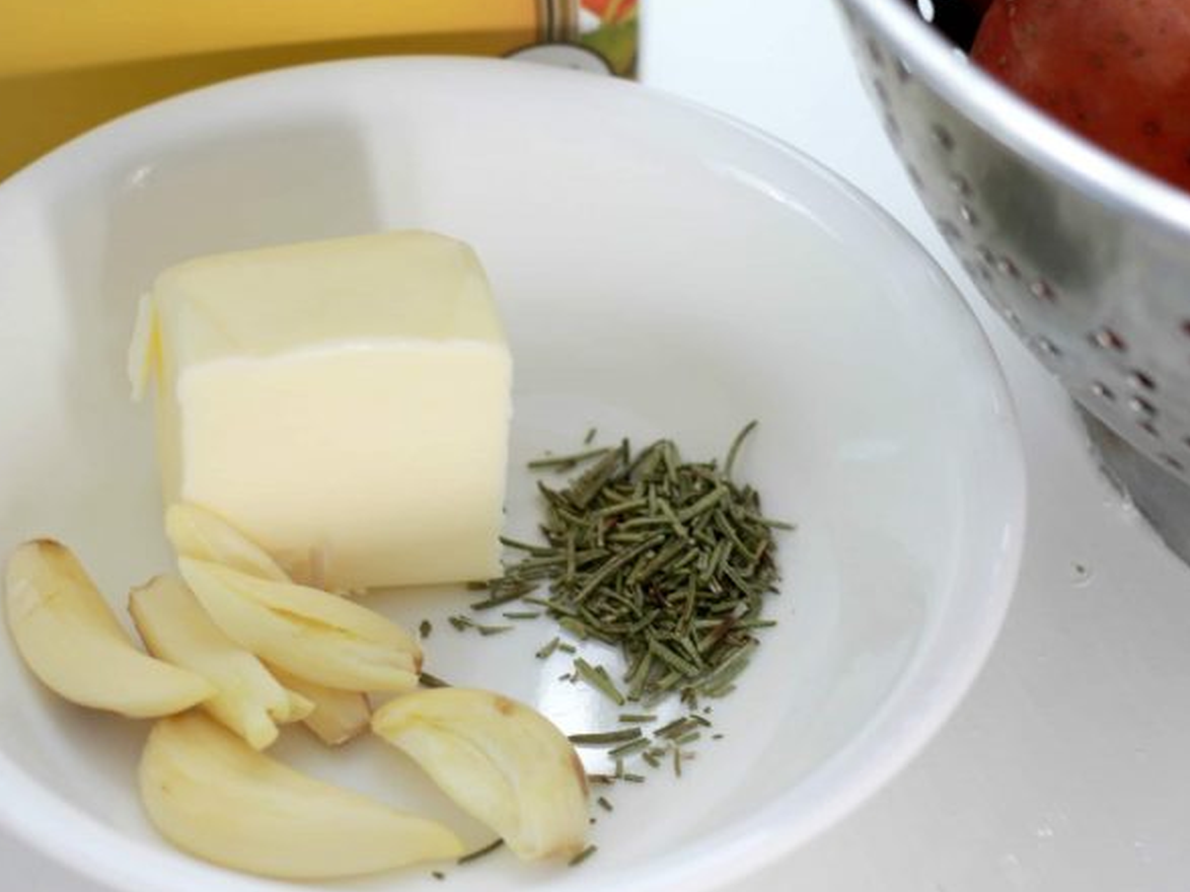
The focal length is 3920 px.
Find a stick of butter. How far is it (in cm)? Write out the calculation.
Location: (337, 402)
Endpoints: (155, 286), (499, 509)
Span in pixels = √((499 − 155)² + (509 − 286)²) = 410 px
True span ≈ 4.9 cm
Depth = focal length × true span / span in pixels = 3920 × 4.9 / 410 = 46.8 cm
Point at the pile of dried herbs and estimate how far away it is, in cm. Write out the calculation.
Location: (645, 566)
Endpoints: (507, 538), (773, 590)
Span in pixels = √((773 − 507)² + (590 − 538)²) = 271 px
True span ≈ 3.3 cm
Depth = focal length × true span / span in pixels = 3920 × 3.3 / 271 = 47.7 cm
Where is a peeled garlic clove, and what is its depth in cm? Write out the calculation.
Location: (270, 809)
Endpoints: (138, 767), (459, 854)
Span in pixels = √((459 − 138)² + (854 − 767)²) = 333 px
True span ≈ 3.7 cm
Depth = focal length × true span / span in pixels = 3920 × 3.7 / 333 = 43.6 cm
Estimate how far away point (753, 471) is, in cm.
49.9
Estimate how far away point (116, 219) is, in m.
0.49
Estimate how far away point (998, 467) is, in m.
0.47
